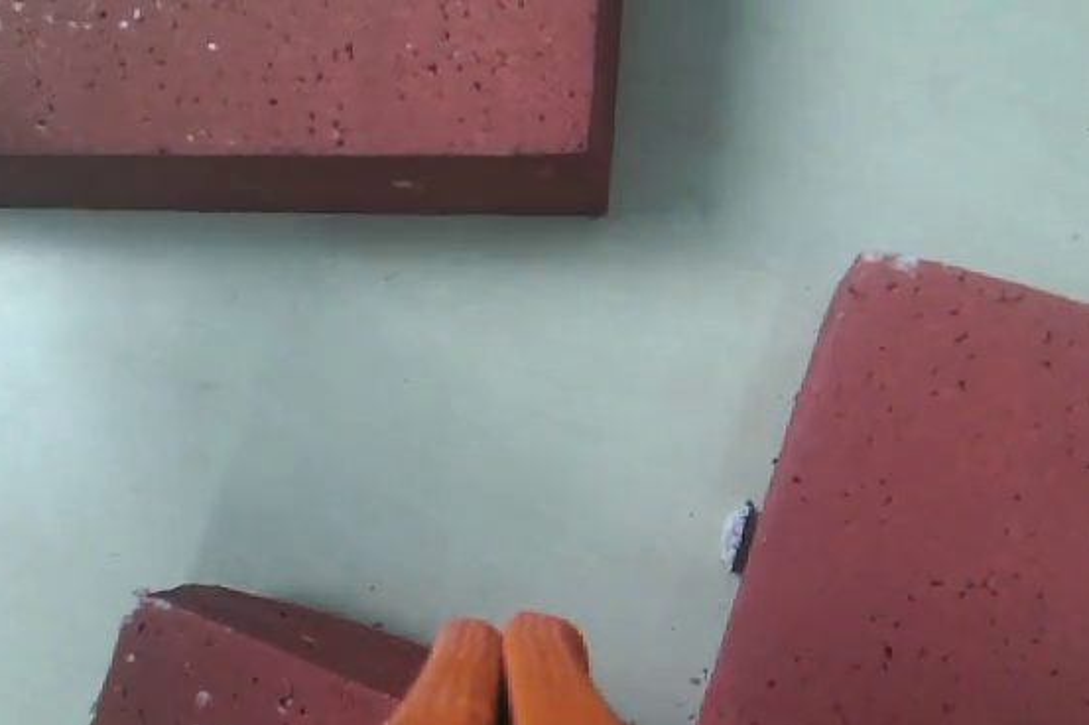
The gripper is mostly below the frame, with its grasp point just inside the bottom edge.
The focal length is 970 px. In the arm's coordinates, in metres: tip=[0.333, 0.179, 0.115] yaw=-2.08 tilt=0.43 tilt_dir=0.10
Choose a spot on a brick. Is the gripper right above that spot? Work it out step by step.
Brick: pixel (922, 724)
Where the gripper would land: (629, 556)
Error right in the picture ≈ 0.061 m
Error up in the picture ≈ -0.022 m
Picture right, in the arm's axes = (cos(yaw), sin(yaw)) = (cos(-2.08), sin(-2.08)) = (-0.487, -0.873)
Picture up, in the arm's axes = (-sin(yaw), cos(yaw)) = (0.873, -0.487)
Move = error right · picture right + error up · picture up = 0.061 · (-0.487, -0.873) + (-0.022) · (0.873, -0.487) = (-0.049, -0.043) m
New position = tip + move = (0.333, 0.179) + (-0.049, -0.043) = (0.284, 0.136) m
Length of the move = √((-0.049)² + (-0.043)²) = 0.065 m
Lined up (within 0.02 m)? 0.065 ≥ 0.02, so no
